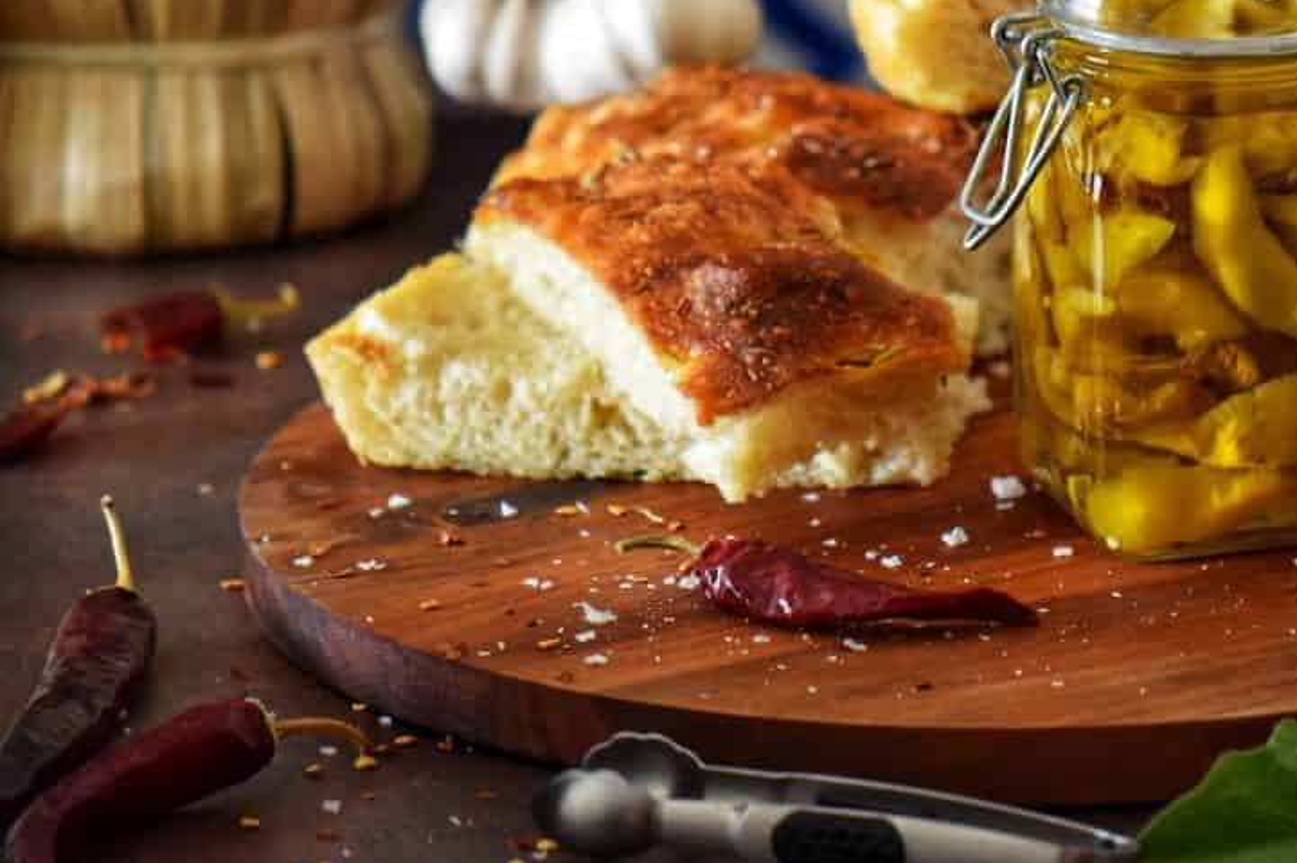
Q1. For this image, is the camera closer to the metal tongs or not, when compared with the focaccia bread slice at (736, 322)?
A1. Yes.

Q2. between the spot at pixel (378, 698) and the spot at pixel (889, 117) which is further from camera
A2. The spot at pixel (889, 117).

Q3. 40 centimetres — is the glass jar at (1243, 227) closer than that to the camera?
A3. No.

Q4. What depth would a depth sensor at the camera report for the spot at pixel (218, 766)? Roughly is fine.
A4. Approx. 85 centimetres.

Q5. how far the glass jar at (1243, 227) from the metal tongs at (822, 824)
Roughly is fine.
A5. Approx. 16 centimetres.

